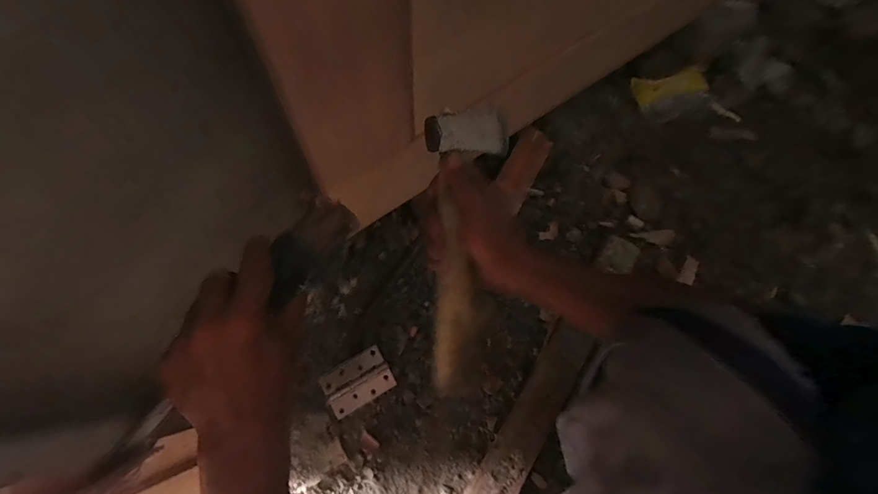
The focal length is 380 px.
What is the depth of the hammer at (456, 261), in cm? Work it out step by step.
Opposite edges: (446, 113), (456, 390)
Physical size across the view ≈ 27.2 cm
Apparent size = √((456 - 446)² + (390 - 113)²) = 277 px
Depth = focal length × physical size / apparent size = 380 × 27.2 / 277 = 37.3 cm
